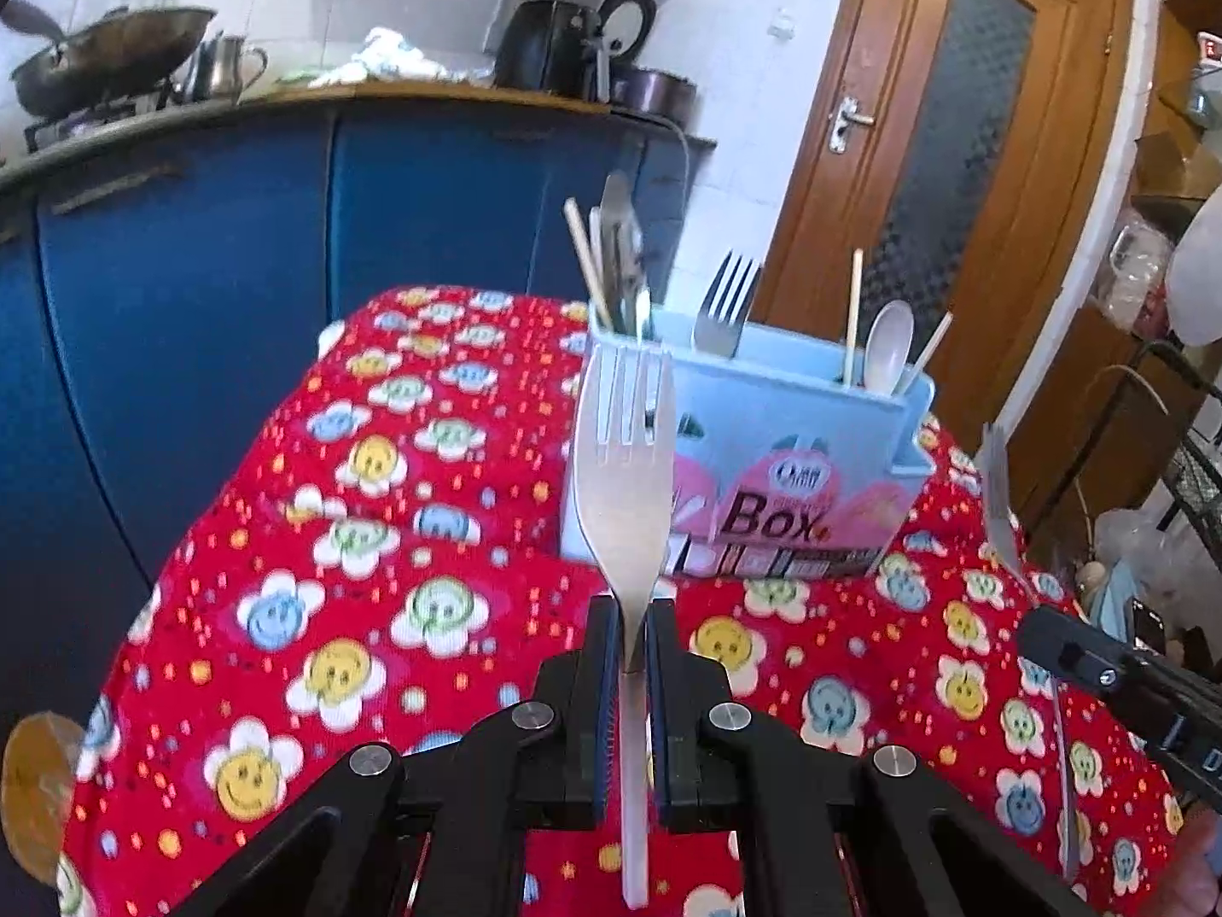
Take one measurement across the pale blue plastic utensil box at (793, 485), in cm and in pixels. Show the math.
Real size: about 12.8 cm
Opposite edges: (793, 333), (793, 576)
Size in the image = 576 - 333 = 243 px
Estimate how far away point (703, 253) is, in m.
1.569
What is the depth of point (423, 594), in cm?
21.0
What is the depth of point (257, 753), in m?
0.133
